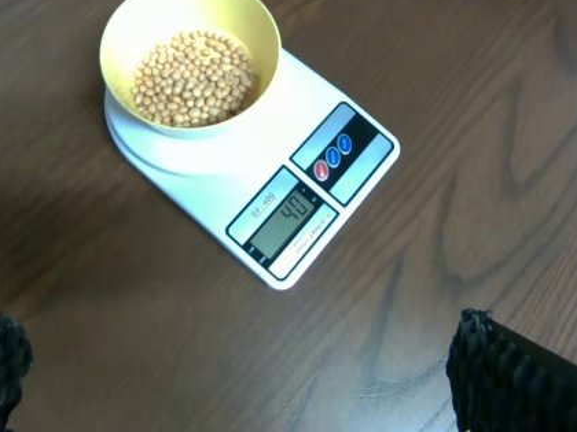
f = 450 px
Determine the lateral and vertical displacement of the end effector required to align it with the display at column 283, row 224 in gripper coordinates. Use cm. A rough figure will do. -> 3 centimetres to the right; 9 centimetres down
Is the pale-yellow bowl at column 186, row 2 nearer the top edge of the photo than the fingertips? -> yes
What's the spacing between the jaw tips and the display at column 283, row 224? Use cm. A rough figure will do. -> about 23 centimetres
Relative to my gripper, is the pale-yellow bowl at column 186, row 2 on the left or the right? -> left
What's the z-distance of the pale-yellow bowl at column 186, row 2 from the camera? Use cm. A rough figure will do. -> about 32 centimetres
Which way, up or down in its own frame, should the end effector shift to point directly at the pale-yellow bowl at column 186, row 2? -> up
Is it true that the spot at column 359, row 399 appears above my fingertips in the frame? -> no
